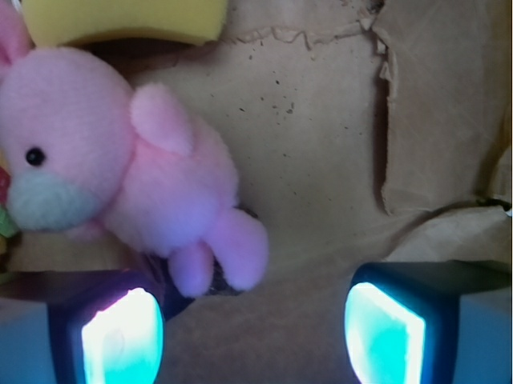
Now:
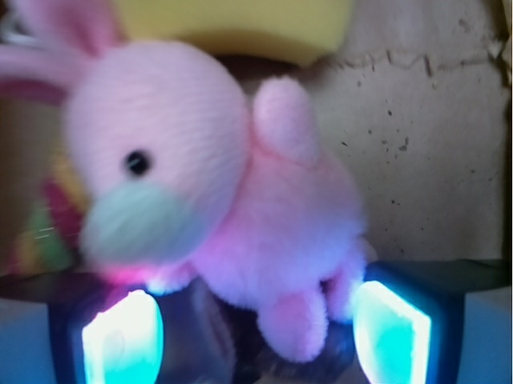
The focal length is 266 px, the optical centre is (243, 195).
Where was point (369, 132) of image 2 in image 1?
[262, 99]
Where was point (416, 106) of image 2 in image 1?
[298, 76]
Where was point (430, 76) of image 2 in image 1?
[309, 49]
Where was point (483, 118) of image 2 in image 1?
[354, 83]
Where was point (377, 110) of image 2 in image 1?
[266, 80]
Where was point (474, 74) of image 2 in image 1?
[348, 45]
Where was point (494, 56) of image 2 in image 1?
[366, 28]
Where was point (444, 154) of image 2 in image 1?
[322, 114]
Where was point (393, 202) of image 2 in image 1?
[284, 155]
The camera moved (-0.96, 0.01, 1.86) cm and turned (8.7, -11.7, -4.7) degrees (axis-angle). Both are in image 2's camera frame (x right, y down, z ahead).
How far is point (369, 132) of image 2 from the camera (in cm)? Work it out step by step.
Match in image 1: (262, 99)
Lens distortion: small
With the camera's turn undone = (262, 99) rotated by (-8.7, 11.7, 4.7) degrees = (323, 144)
Disparity in x = 323 - 369 = -46 px
Pixels from centre = 323 - 243 = 80 px
Depth = (focal length × move right - pixels from centre × move ahead) / disparity = (266 × (-0.96) - 80 × 1.86) / (-46) = (-255.36 - 148.8) / (-46) = -404.16 / (-46) = 8.8 cm
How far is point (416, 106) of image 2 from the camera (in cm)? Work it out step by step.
Match in image 1: (298, 76)
Lens distortion: too large to triangulate
Depth ≈ 7.8 cm
